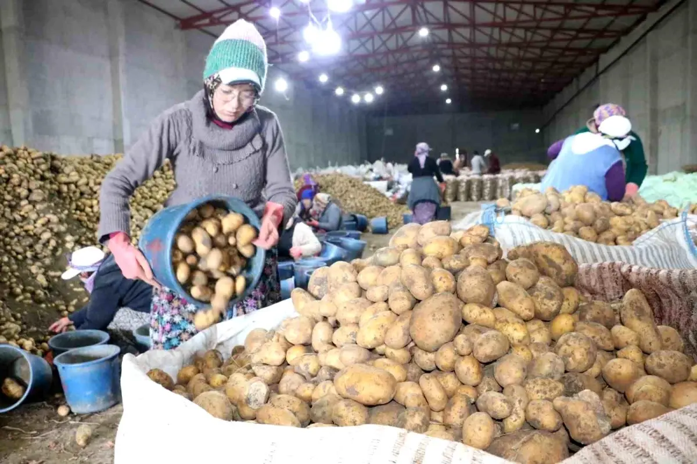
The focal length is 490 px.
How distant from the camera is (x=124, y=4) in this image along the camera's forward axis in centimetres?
910

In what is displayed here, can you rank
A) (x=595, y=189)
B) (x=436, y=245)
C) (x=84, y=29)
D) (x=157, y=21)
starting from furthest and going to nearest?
(x=157, y=21), (x=84, y=29), (x=595, y=189), (x=436, y=245)

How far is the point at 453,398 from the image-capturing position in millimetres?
1138

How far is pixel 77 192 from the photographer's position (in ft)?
16.1

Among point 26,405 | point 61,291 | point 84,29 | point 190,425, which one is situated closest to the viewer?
point 190,425

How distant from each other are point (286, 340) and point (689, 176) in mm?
5643

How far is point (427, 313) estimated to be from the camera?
1193 millimetres

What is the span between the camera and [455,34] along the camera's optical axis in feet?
51.1

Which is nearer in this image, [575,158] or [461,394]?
[461,394]

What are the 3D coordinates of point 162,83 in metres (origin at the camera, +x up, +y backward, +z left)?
(3.06, -10.20, 3.85)

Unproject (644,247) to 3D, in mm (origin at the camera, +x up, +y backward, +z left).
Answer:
(-75, -2373, -1424)

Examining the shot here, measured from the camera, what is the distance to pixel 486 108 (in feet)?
90.6

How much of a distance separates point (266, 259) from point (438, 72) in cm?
1999

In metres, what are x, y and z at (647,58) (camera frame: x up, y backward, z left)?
(4.19, -11.93, -7.23)

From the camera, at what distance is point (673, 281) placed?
1.58 metres

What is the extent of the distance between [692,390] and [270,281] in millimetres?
1549

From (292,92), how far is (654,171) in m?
11.3

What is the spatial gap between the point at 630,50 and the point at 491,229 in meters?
13.8

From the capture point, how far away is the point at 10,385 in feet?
8.97

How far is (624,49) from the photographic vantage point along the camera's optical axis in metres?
13.6

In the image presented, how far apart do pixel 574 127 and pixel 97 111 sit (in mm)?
18545

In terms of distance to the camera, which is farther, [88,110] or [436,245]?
[88,110]
